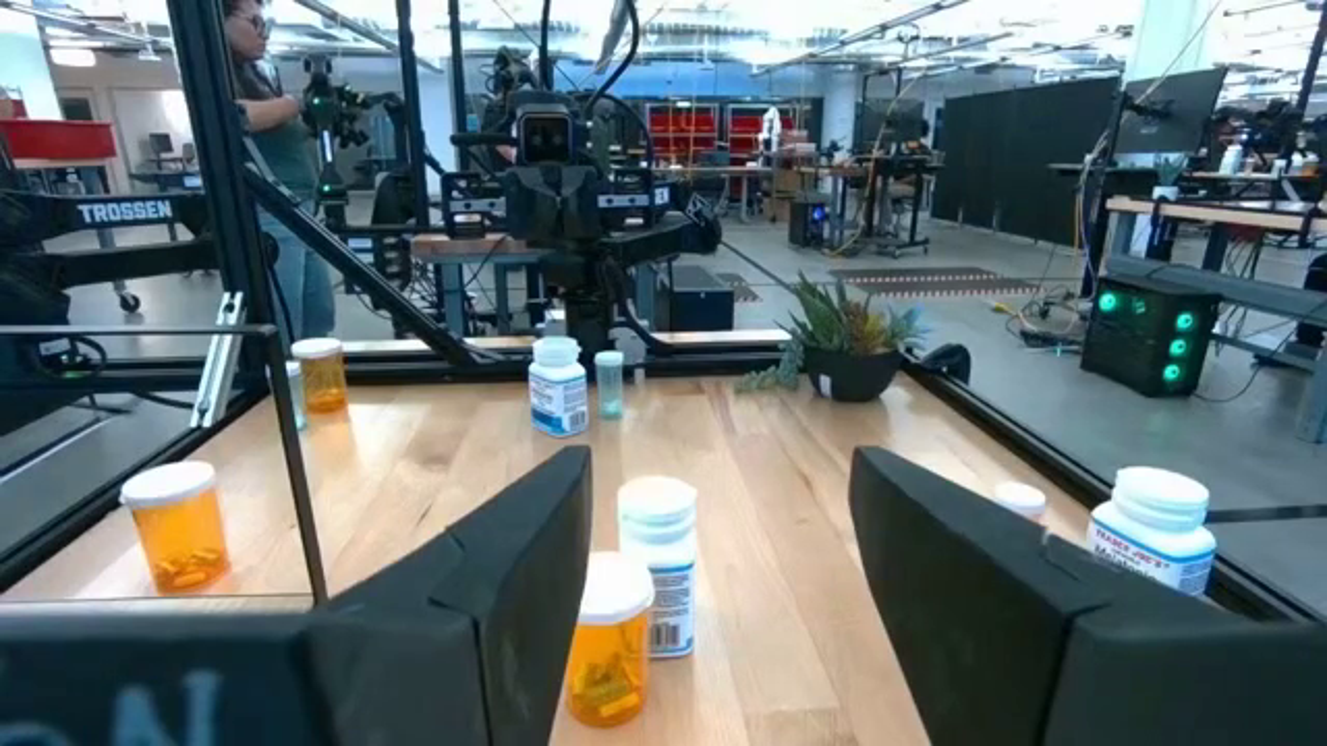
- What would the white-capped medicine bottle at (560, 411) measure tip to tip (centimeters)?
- roughly 9.2 cm
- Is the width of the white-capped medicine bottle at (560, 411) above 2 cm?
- yep
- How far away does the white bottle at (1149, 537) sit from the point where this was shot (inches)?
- roughly 13.4 in
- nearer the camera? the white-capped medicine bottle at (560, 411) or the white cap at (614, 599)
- the white cap
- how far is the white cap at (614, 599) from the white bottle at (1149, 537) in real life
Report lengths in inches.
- roughly 10.9 in
